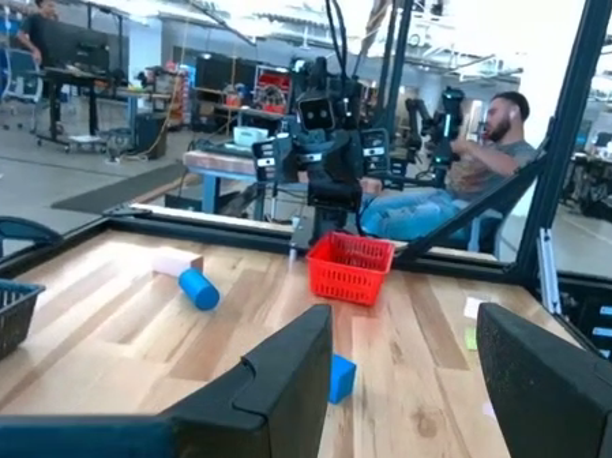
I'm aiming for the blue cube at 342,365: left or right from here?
left

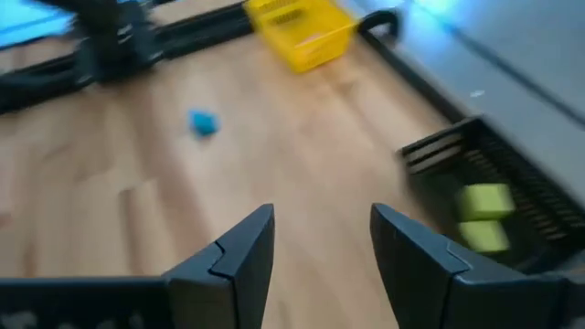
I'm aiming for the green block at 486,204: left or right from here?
right

